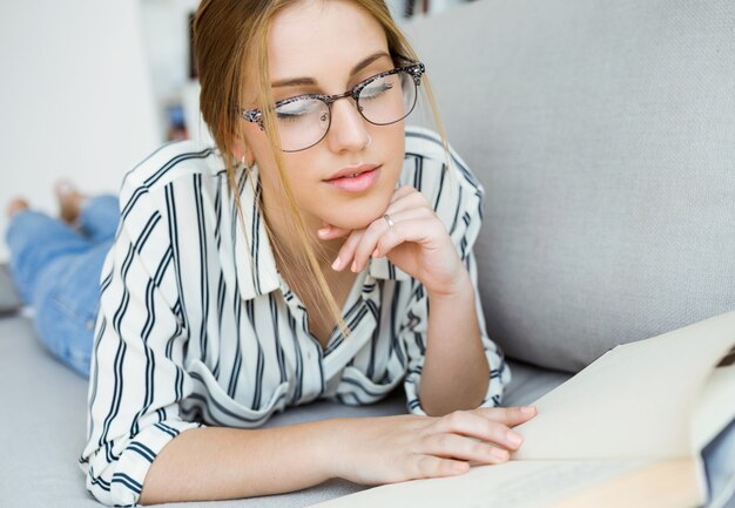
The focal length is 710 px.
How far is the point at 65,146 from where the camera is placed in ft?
13.0

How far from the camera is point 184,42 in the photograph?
3.43m

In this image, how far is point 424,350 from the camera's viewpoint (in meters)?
1.05

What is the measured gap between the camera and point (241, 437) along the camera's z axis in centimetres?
80

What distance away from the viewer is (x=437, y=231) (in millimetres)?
850

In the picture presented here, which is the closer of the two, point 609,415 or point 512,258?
point 609,415

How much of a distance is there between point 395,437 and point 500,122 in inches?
21.6

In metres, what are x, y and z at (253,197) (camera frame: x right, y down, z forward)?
(-0.15, -0.07, 0.94)

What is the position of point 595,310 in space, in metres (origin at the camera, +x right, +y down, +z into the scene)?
(0.30, 0.07, 0.92)

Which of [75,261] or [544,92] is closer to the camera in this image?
[544,92]

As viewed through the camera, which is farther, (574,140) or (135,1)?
(135,1)

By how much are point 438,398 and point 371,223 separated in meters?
0.27

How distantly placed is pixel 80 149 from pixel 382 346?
3422mm

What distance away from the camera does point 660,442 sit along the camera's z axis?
0.47 meters

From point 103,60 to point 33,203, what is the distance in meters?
0.88

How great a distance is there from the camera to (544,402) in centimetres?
67

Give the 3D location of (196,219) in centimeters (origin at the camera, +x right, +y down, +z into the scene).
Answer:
(-22, -4, 91)

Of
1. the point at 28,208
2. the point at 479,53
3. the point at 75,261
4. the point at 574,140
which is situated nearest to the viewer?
the point at 574,140

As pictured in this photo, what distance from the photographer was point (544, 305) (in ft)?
3.24

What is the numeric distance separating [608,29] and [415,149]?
310 millimetres

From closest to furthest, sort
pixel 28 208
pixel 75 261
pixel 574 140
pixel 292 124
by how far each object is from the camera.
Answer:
pixel 292 124 < pixel 574 140 < pixel 75 261 < pixel 28 208

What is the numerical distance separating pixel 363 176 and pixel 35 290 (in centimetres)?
108

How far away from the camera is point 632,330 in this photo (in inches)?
34.9
